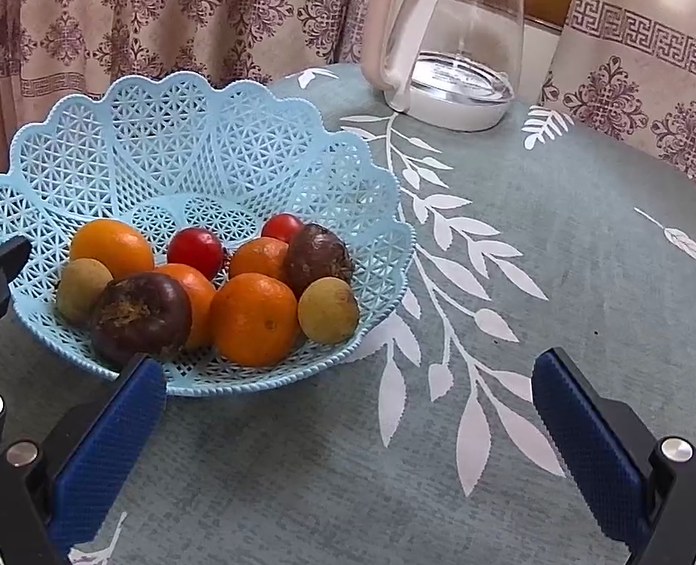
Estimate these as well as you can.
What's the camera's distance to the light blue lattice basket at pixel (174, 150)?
274 millimeters

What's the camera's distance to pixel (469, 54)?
426 millimeters

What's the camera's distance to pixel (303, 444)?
187 millimeters

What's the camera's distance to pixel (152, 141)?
265 millimeters

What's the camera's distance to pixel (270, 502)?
165 millimeters

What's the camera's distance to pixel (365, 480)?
179 millimeters

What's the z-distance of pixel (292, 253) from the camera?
211 millimeters

